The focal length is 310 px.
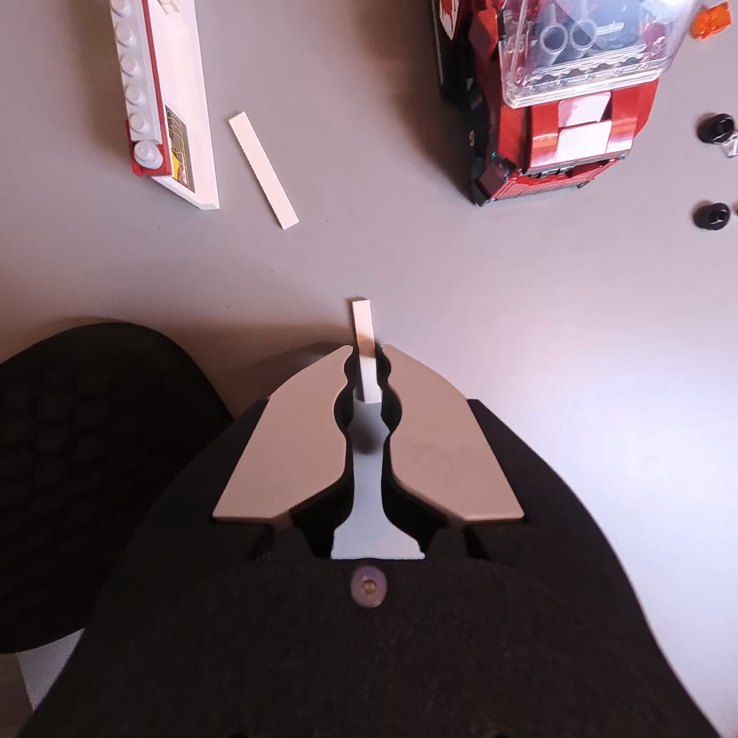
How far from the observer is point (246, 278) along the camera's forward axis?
0.473 feet

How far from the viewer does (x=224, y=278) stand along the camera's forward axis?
144mm

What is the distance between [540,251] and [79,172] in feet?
0.686

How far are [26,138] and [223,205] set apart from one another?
0.090 metres

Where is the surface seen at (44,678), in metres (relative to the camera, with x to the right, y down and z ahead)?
(-0.187, 0.178, 0.178)

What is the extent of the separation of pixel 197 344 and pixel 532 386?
162 millimetres

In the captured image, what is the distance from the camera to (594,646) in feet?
0.142

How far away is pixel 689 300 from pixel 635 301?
23 millimetres

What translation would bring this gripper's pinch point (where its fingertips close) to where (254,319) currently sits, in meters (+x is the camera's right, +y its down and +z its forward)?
(-0.054, -0.015, 0.003)

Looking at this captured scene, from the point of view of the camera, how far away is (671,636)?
0.545ft

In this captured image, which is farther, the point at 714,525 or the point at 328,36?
the point at 714,525

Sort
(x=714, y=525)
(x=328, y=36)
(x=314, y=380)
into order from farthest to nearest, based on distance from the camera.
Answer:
(x=714, y=525), (x=328, y=36), (x=314, y=380)

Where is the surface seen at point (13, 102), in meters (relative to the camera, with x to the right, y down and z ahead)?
(-0.154, -0.116, 0.134)

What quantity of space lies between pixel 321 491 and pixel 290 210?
12.2cm

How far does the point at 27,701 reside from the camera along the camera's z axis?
0.182m

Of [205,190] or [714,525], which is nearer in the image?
[205,190]

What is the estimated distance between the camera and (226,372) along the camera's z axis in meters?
0.151

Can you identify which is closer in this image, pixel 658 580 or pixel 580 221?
pixel 580 221

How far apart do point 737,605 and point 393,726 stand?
0.793ft

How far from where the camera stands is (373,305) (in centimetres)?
14.5

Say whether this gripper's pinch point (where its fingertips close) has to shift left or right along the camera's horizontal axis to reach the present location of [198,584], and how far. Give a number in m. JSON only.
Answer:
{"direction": "left", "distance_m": 0.029}

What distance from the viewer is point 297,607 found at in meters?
0.047

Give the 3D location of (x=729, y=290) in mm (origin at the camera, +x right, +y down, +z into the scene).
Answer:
(162, -35, 139)

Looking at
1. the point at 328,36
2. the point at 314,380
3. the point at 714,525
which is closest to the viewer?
the point at 314,380

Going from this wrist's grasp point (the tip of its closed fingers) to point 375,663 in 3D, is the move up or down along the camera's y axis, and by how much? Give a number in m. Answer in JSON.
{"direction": "down", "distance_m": 0.048}

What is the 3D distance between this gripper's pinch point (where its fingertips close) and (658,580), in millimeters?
193

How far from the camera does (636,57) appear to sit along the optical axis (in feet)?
0.291
